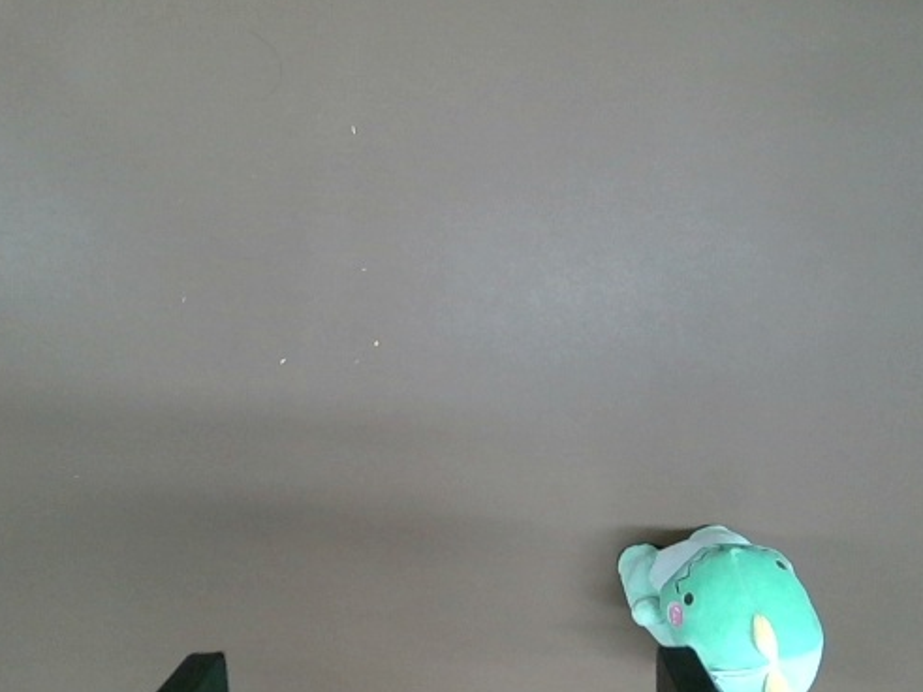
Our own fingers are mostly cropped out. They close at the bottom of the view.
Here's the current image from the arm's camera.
fingertips → the green plush toy:
358 mm
